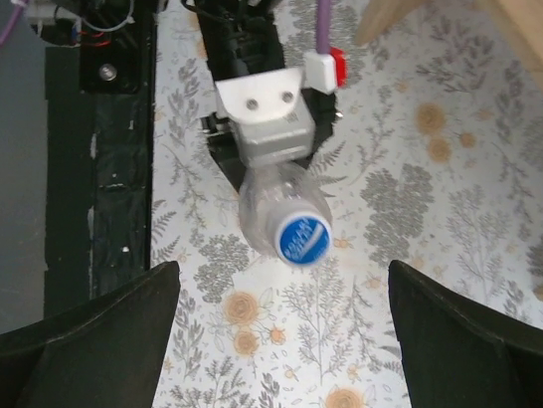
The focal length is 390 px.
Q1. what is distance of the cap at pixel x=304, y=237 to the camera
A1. ~18.7 centimetres

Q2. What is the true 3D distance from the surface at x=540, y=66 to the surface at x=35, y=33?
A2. ~53.2 centimetres

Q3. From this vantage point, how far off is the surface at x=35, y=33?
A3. ~48.7 centimetres

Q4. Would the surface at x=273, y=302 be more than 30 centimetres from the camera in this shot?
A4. yes

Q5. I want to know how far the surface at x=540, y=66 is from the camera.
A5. ~26.6 centimetres

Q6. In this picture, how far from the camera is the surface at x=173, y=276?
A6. ~14.3 centimetres

